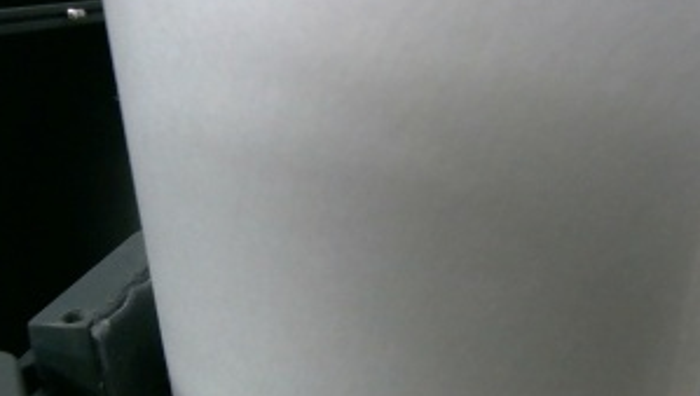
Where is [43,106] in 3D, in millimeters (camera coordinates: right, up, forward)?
(-533, 159, 913)

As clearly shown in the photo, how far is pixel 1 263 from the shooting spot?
0.896m

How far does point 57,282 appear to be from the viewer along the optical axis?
974mm

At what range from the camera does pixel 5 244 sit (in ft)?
2.944

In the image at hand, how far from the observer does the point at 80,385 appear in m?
0.065

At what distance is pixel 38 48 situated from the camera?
89.2 centimetres

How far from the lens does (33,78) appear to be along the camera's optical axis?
35.18 inches

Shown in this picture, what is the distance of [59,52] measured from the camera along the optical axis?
0.917m

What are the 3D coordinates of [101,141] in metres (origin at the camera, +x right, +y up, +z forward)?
(-0.475, 0.107, 1.000)

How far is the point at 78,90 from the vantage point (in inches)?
37.51

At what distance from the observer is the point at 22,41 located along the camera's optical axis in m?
0.873
